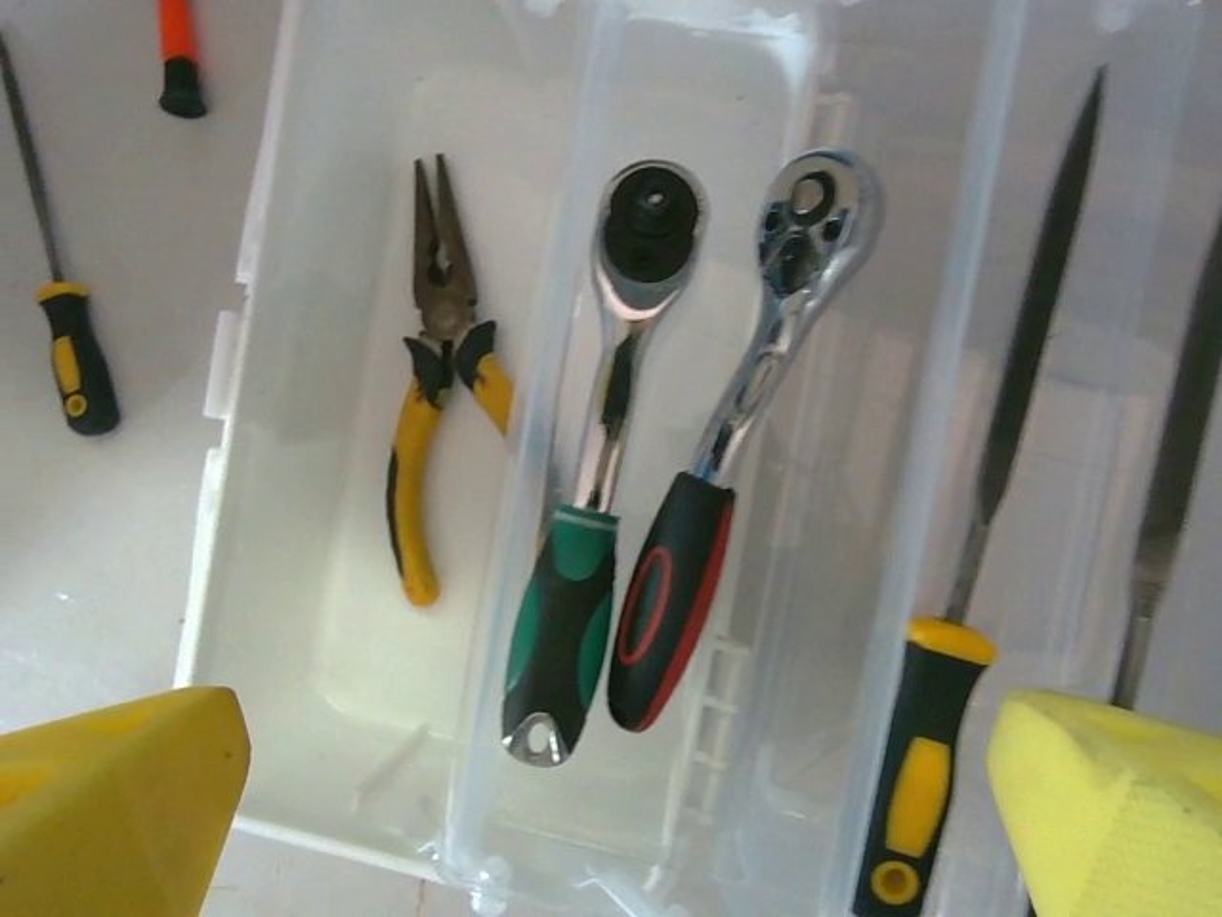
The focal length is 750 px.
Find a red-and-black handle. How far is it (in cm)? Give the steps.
Location: (676, 574)
Edges: (626, 726), (707, 481)
Size in pixels = √((707 - 626)² + (726 - 481)²) = 258 px
True size ≈ 6.4 cm
Depth = focal length × true size / size in pixels = 750 × 6.4 / 258 = 18.6 cm
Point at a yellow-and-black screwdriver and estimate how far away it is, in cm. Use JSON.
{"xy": [83, 377], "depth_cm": 28.9}
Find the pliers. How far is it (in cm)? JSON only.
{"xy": [455, 342], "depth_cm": 27.0}
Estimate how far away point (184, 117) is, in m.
0.293
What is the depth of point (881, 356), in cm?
25.7
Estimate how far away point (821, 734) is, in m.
0.263
